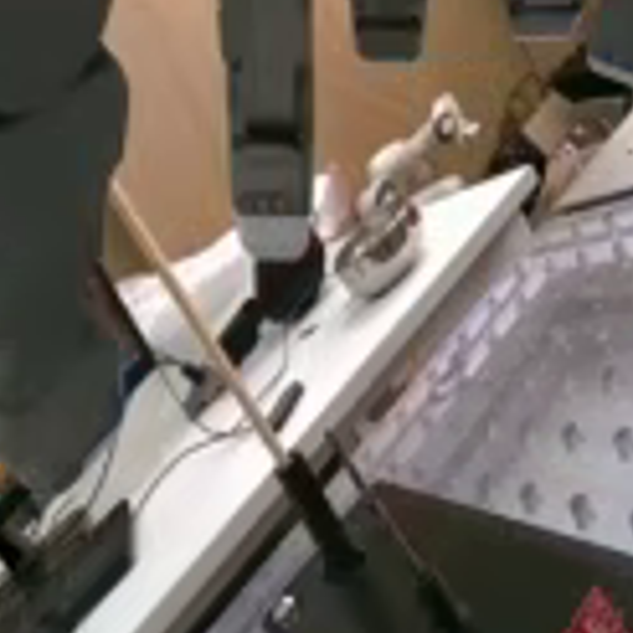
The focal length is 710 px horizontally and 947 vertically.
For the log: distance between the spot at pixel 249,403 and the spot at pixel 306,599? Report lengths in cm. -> about 6.3 centimetres
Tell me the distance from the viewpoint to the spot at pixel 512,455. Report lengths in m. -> about 0.271 metres
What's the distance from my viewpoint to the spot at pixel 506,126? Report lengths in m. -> about 3.220 metres
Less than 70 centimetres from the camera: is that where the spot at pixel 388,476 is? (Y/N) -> Y
